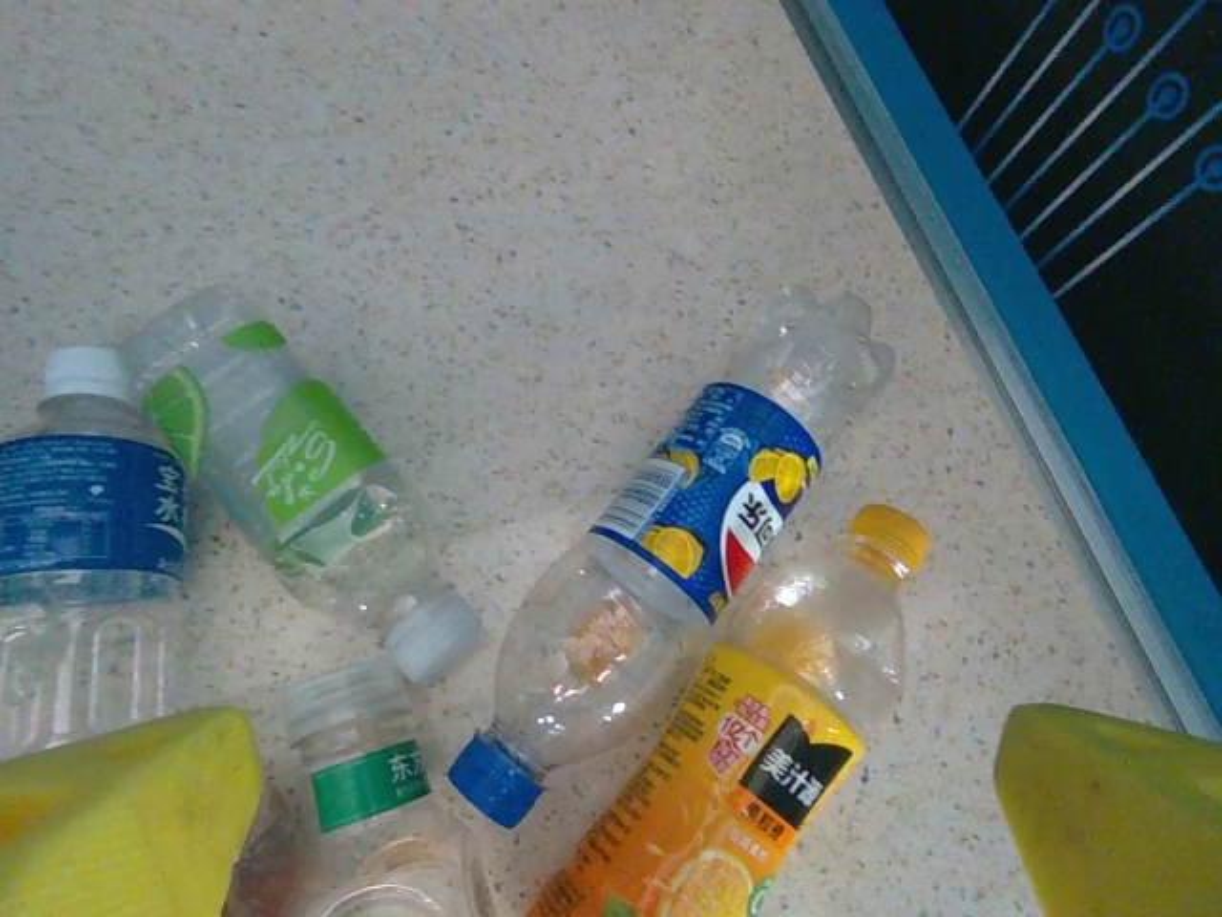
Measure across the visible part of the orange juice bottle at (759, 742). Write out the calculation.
True size ≈ 5.5 cm
Opposite edges: (686, 693), (830, 790)
Size in the image = √((830 - 686)² + (790 - 693)²) = 174 px
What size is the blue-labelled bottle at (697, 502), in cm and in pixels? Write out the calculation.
True size ≈ 22.2 cm
Opposite edges: (489, 816), (830, 303)
Size in the image = √((830 - 489)² + (816 - 303)²) = 616 px
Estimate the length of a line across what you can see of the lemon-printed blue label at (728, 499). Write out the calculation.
True size ≈ 5.3 cm
Opposite edges: (658, 447), (774, 534)
Size in the image = √((774 - 658)² + (534 - 447)²) = 145 px
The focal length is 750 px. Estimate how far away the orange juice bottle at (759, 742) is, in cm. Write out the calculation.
Depth = focal length × true size / size in the image = 750 × 5.5 / 174 = 23.7 cm
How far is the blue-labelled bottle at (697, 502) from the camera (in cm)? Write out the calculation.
Depth = focal length × true size / size in the image = 750 × 22.2 / 616 = 27.0 cm
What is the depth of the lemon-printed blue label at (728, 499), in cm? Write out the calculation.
Depth = focal length × true size / size in the image = 750 × 5.3 / 145 = 27.4 cm
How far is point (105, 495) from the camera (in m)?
0.245
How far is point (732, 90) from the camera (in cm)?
39.3
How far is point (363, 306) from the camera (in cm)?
33.6
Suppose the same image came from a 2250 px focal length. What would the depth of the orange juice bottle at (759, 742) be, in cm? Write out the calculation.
Depth = focal length × true size / size in the image = 2250 × 5.5 / 174 = 71.1 cm
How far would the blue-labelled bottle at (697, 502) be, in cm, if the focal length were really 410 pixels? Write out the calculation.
Depth = focal length × true size / size in the image = 410 × 22.2 / 616 = 14.8 cm
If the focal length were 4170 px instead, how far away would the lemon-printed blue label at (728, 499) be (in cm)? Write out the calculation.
Depth = focal length × true size / size in the image = 4170 × 5.3 / 145 = 152.4 cm
